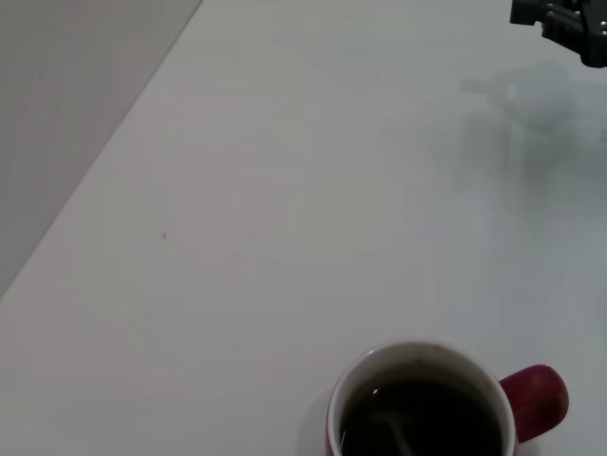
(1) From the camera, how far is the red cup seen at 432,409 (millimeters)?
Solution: The red cup seen at 432,409 sits 316 mm from the camera.
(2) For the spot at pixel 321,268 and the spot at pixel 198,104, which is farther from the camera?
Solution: Of the spot at pixel 321,268 and the spot at pixel 198,104, the one with the larger depth is the spot at pixel 198,104.
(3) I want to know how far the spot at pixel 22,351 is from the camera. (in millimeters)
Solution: The z-distance from the camera to the spot at pixel 22,351 is 425 mm.
